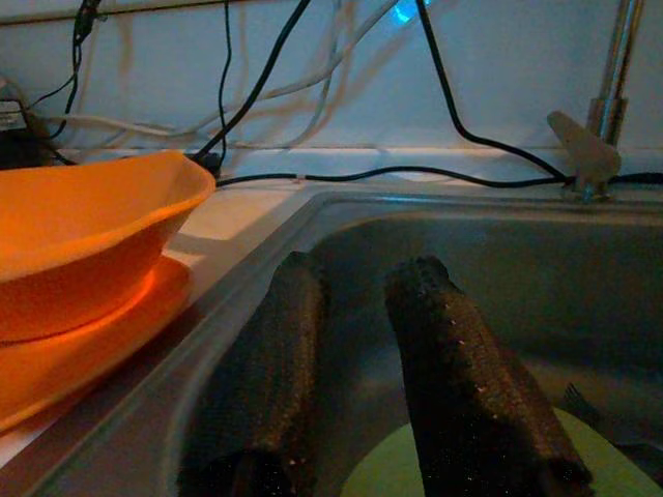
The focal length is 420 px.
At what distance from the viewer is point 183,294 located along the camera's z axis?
8.32 inches

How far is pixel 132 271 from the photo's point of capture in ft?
0.68

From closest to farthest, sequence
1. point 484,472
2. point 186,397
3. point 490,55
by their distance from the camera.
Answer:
point 484,472, point 186,397, point 490,55

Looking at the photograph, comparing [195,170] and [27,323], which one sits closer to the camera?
[27,323]

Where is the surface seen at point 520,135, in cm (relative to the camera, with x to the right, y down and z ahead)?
(19.7, -11.4, 43.2)

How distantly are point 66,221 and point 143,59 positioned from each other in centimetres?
31.4

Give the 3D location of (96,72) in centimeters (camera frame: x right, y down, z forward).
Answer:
(-30.8, -22.3, 53.8)

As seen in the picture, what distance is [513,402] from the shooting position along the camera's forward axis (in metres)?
0.06

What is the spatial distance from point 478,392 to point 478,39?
43.5 cm

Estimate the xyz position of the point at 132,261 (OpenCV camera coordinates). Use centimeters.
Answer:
(-9.6, 0.9, 19.8)

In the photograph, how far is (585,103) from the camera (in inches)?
15.96

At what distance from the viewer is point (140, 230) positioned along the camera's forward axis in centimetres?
16.8

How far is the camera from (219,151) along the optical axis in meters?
0.52

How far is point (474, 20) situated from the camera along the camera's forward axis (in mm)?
405

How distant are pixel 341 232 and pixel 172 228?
183 millimetres

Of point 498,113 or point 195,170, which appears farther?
point 498,113

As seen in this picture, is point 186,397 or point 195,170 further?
point 195,170

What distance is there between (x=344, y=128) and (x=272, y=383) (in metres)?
0.45

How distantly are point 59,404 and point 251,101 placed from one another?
32.8 cm

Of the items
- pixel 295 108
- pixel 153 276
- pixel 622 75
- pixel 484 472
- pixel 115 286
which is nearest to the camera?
pixel 484 472

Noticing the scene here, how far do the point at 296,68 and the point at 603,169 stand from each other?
1.059ft

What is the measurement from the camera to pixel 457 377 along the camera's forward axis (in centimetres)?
6.4

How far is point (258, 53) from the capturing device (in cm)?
46.5
